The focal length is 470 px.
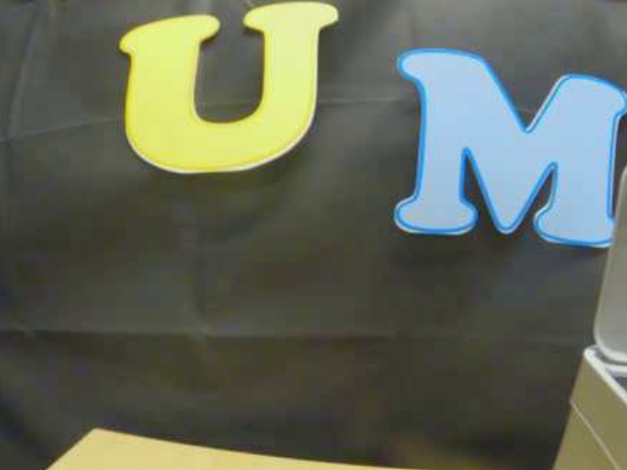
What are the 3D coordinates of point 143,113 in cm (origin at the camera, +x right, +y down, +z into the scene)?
(-26.3, -23.6, 68.0)

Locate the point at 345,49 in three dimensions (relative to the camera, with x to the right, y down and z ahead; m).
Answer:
(0.051, -0.341, 0.672)

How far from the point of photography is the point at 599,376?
0.934 ft

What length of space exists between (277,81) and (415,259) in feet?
1.215

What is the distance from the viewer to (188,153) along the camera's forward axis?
2.218 ft

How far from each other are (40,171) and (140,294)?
0.311 meters

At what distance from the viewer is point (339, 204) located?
663mm

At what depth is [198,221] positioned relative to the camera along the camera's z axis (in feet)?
2.216

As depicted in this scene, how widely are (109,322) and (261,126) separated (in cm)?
42.9

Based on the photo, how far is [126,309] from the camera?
683 mm

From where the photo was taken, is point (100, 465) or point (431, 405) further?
point (431, 405)

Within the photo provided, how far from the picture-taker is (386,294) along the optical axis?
65.4 cm

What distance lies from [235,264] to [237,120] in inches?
9.98

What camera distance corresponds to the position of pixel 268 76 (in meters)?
0.676

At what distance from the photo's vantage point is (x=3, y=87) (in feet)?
2.279

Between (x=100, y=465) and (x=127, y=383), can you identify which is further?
(x=127, y=383)

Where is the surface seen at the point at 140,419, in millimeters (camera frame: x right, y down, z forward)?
(-304, 348, 685)

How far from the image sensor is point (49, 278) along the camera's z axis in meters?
0.688

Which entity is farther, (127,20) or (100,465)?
(127,20)

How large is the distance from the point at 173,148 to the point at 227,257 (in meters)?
0.212

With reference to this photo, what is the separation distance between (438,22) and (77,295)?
782mm
